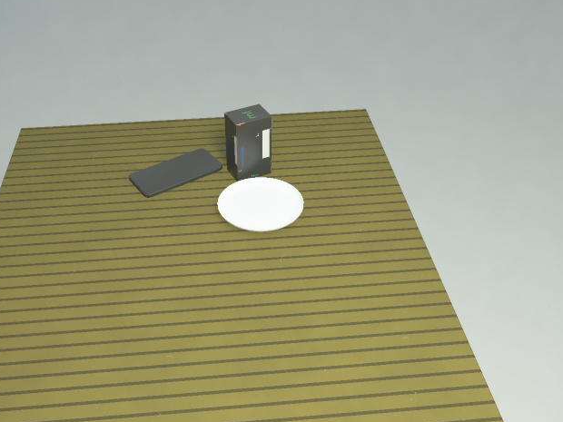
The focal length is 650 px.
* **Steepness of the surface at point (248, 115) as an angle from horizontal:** 0°
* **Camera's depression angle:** 38°
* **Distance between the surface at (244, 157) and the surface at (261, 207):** 9.0 centimetres
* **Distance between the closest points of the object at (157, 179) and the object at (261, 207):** 5.6 centimetres
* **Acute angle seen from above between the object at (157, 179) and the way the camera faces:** 54°
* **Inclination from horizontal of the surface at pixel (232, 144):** 90°
